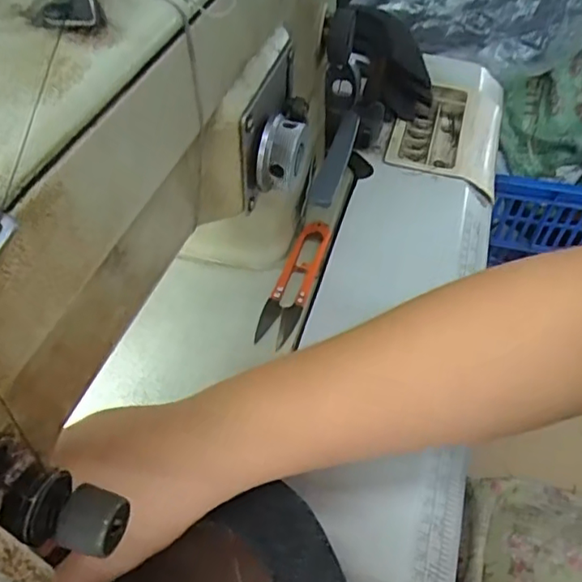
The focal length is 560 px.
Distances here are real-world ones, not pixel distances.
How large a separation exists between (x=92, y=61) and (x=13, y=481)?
0.437ft

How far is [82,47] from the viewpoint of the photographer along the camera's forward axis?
0.169 meters

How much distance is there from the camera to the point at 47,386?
19.0 cm

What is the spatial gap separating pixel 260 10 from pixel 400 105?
30.5 cm

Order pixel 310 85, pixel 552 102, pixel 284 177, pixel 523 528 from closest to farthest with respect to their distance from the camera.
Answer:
pixel 284 177
pixel 310 85
pixel 523 528
pixel 552 102

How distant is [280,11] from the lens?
0.950 ft

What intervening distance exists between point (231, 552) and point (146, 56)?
20.6 centimetres

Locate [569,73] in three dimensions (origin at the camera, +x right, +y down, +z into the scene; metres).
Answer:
(0.352, -0.275, 0.710)

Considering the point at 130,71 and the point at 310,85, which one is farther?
the point at 310,85

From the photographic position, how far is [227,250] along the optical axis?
420mm

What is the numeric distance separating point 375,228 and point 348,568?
26.3cm

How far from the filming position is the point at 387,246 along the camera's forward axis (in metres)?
0.458

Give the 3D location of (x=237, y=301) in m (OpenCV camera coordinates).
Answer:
(-0.037, 0.007, 0.396)

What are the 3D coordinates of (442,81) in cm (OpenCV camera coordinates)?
(15.2, -21.1, 56.4)

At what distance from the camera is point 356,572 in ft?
0.956

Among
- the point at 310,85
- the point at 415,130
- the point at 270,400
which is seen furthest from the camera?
the point at 415,130

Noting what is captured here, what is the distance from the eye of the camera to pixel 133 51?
0.177m

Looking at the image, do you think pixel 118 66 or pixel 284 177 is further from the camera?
pixel 284 177

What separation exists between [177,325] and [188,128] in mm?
189

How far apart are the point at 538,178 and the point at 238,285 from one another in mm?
504

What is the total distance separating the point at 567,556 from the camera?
0.426 metres

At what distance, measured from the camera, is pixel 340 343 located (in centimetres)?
27.5

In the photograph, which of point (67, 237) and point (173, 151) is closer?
point (67, 237)
